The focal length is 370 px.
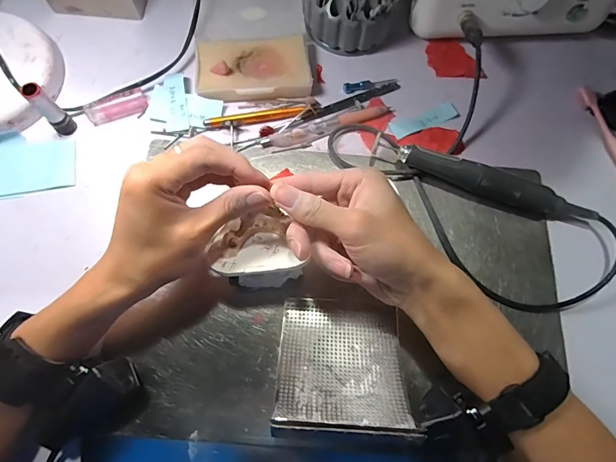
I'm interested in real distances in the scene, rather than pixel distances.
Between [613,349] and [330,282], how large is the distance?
0.253m

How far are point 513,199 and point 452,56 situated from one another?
0.185m

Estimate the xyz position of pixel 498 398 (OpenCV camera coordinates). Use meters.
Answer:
(0.127, 0.112, 0.250)

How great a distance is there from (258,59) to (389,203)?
0.259 meters

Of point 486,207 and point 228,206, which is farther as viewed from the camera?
point 486,207

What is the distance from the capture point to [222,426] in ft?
0.988

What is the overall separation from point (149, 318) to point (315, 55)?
0.325 m

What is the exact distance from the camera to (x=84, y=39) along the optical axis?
422 mm

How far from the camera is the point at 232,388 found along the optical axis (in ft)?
1.016

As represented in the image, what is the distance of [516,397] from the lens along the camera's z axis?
0.804ft

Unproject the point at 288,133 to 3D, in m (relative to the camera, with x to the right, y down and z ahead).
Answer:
(-0.020, -0.099, 0.379)

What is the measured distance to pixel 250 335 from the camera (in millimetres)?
324

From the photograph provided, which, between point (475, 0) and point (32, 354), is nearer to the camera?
point (32, 354)

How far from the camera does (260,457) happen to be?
316 mm

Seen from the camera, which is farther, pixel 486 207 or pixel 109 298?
pixel 486 207

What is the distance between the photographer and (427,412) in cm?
25.1

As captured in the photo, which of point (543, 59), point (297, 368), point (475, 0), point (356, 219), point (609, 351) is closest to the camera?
point (356, 219)

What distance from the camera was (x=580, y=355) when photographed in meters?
0.329

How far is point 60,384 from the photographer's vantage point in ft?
0.878

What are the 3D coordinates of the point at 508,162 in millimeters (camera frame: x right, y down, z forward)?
(205, -70, 382)

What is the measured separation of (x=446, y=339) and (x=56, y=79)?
1.463ft

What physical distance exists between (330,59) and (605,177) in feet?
1.009

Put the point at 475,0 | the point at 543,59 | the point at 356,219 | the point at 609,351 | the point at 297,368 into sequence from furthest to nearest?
the point at 543,59, the point at 475,0, the point at 609,351, the point at 297,368, the point at 356,219
